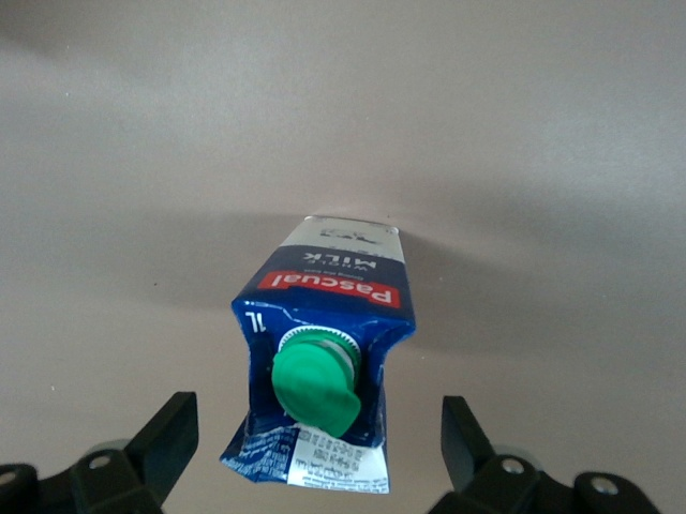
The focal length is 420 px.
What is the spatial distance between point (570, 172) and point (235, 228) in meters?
0.267

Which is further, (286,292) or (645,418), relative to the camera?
(645,418)

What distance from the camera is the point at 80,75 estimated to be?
1.027 feet

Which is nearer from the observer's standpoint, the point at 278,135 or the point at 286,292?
the point at 286,292

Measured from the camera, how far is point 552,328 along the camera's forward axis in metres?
0.350

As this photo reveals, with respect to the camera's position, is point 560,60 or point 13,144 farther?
point 13,144

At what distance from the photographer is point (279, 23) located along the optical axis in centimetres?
29.7

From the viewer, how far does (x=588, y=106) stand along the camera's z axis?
0.303m

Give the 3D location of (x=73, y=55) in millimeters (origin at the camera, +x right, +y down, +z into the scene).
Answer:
(-205, -155, 309)

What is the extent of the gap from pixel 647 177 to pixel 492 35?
16.0 centimetres

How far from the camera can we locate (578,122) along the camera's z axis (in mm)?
306

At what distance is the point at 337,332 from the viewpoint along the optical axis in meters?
0.151

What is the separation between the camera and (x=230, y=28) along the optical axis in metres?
0.299

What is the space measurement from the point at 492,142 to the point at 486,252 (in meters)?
0.085

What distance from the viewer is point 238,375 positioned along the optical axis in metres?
0.376

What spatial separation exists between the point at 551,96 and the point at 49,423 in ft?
1.736

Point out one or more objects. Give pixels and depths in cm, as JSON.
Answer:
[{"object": "milk", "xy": [327, 320], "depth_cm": 15.2}]

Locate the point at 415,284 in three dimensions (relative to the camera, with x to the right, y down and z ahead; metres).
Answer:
(0.057, 0.019, 0.345)
